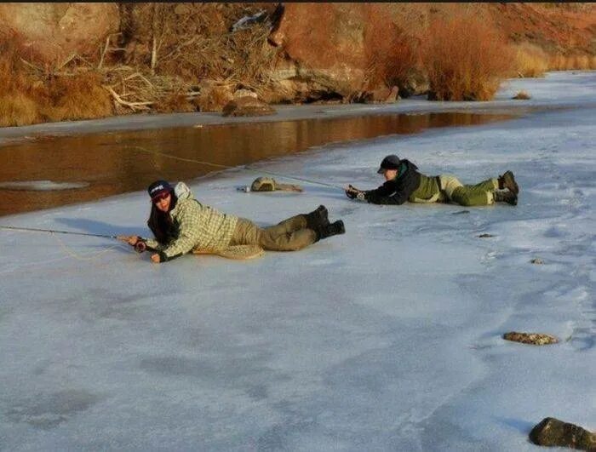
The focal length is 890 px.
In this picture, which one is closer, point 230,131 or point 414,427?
point 414,427

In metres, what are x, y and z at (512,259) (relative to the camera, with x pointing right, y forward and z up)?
(1.67, 6.93, -0.26)

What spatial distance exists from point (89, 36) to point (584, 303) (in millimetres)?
24020

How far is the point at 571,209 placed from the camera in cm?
882

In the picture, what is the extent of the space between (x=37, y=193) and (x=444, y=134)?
8.76m

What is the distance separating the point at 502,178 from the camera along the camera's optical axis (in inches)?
363

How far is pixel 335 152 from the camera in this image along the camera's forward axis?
14.8m

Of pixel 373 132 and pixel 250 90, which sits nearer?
pixel 373 132

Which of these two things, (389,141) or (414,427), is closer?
(414,427)

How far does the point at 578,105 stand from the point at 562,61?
85.3 ft

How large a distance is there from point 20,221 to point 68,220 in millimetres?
511

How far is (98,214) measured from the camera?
30.6ft

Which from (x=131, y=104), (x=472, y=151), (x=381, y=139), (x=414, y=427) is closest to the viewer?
(x=414, y=427)

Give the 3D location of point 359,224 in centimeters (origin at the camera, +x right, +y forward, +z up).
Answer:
(59, 855, 2)

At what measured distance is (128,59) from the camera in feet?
91.2

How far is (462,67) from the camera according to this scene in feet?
89.7

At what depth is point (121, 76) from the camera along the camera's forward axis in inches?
997

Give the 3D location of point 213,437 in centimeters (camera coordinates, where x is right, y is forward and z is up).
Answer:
(-36, 384, -91)

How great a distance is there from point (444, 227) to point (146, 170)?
613cm

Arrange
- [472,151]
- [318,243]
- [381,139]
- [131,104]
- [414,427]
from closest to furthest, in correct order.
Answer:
[414,427] < [318,243] < [472,151] < [381,139] < [131,104]

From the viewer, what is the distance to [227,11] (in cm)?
2986

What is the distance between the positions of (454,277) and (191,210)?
2089mm

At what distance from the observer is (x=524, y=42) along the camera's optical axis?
59812 millimetres
